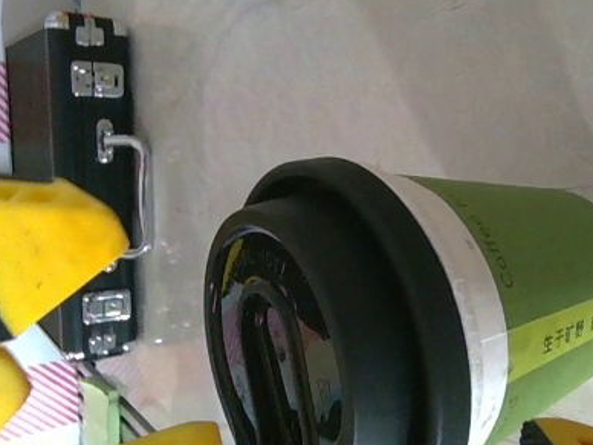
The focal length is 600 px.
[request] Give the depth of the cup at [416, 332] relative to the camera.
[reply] 108 mm, roughly.
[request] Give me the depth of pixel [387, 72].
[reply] Depth: 280 mm.
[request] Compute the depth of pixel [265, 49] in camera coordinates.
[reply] I'd say 365 mm.
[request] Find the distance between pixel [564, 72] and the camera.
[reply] Estimated at 205 mm.
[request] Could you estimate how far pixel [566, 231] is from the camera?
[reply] Its depth is about 155 mm.
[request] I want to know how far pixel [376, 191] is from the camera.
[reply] About 123 mm.
